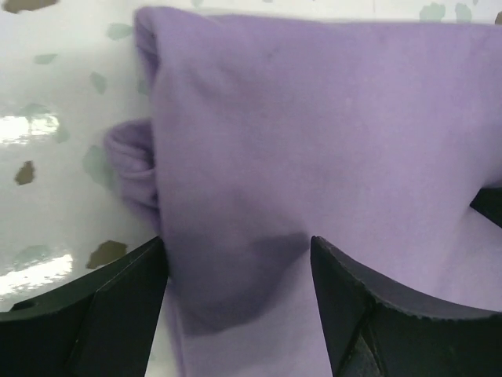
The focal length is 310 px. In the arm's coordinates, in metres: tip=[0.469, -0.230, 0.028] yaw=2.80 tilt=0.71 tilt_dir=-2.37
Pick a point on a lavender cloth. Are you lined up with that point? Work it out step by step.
Lavender cloth: pixel (351, 133)
Spot straight below the gripper: (239, 241)
Error right in the image ~ 0.058 m
Error up in the image ~ 0.051 m
Image right, in the arm's axes = (cos(yaw), sin(yaw)) = (cos(2.80), sin(2.80)) = (-0.942, 0.335)
Image up, in the arm's axes = (-sin(yaw), cos(yaw)) = (-0.335, -0.942)
Move = error right * image right + error up * image up = 0.058 * (-0.942, 0.335) + 0.051 * (-0.335, -0.942) = (-0.072, -0.029) m
Target = tip + move = (0.469, -0.230) + (-0.072, -0.029) = (0.397, -0.259) m
Distance to move = sqrt((-0.072)**2 + (-0.029)**2) = 0.078 m
Lined up (within 0.02 m)? 0.078 >= 0.02, so no
